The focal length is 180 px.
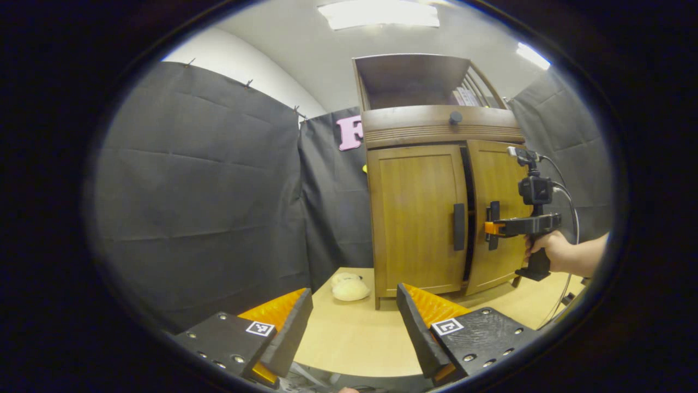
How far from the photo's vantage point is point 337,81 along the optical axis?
2.30 meters

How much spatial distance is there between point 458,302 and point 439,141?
669mm

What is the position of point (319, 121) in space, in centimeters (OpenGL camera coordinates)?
(-27.4, 85.3, -153.2)

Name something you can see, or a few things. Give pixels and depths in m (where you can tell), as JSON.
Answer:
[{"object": "wooden shoe cabinet", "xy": [419, 128], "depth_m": 0.474}, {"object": "black upright handle", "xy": [458, 226], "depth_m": 0.410}, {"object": "pale wooden table", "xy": [349, 338]}, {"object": "black knob", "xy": [455, 117], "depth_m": 0.402}]

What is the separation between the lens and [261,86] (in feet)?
4.81

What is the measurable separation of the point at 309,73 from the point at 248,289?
318.1 centimetres

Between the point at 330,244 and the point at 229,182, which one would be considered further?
the point at 330,244

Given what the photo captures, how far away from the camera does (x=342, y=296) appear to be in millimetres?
607

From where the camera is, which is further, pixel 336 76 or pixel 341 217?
pixel 336 76

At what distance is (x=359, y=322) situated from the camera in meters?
0.48

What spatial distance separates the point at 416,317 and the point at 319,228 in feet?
4.09

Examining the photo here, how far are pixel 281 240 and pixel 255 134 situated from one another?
855 millimetres

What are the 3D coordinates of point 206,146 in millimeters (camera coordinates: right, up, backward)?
(-771, 326, -675)

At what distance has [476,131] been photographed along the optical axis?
0.41m

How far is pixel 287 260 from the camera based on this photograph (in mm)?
1054

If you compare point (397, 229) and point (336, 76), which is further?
point (336, 76)

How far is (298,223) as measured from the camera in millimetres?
1228

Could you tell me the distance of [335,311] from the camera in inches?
22.36
